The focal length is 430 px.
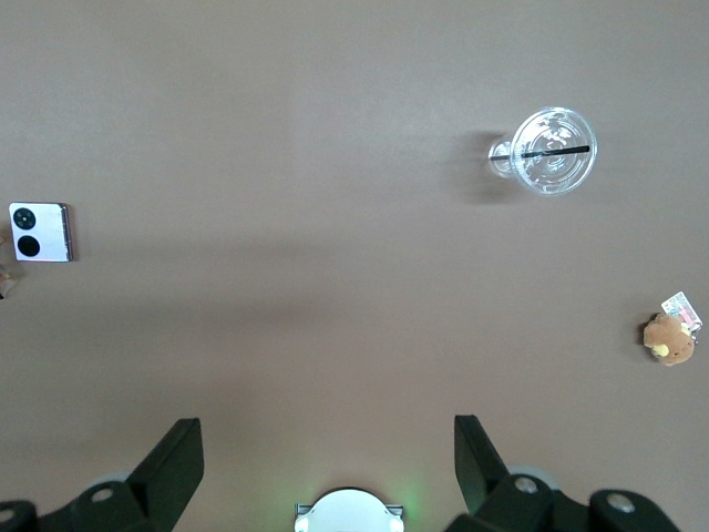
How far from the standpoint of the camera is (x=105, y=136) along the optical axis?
60.5 centimetres

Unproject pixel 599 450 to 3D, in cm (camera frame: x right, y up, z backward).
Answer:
(41.1, -31.0, -72.0)

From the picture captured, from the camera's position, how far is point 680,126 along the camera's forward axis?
0.61 m

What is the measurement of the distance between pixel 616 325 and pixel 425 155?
0.40 m

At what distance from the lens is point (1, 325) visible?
0.66 m

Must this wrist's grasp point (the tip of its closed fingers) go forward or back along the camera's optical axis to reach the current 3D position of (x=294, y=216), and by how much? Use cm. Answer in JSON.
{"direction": "forward", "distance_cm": 46.8}

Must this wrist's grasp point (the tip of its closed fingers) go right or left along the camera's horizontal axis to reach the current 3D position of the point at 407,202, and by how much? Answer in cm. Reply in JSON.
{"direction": "right", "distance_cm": 8.4}

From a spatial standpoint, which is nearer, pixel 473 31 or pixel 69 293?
pixel 473 31

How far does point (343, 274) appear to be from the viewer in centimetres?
65.1

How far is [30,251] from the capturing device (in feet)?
2.05

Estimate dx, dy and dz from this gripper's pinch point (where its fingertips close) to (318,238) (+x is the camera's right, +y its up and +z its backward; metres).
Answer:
(-0.047, 0.103, -0.475)

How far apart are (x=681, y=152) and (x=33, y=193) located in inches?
37.23

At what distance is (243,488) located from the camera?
729mm

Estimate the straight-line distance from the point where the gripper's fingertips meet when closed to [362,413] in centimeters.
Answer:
56.6

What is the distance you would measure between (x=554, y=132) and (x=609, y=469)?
595mm

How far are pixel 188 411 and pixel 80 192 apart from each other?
1.238ft

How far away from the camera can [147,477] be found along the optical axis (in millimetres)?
114

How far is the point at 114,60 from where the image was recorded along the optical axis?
58.4cm

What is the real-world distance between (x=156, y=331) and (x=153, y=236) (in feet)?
0.49

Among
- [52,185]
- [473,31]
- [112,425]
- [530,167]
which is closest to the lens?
[530,167]

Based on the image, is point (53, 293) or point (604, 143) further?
point (53, 293)

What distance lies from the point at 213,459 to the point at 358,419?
0.26 m

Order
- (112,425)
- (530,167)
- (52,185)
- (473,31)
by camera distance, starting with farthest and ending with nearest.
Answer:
(112,425)
(52,185)
(473,31)
(530,167)

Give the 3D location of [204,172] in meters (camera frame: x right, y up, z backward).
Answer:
(-0.220, 0.138, -0.617)

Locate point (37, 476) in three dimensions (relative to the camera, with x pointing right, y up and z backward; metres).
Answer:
(-0.543, -0.353, -0.721)

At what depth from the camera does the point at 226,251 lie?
2.104 feet
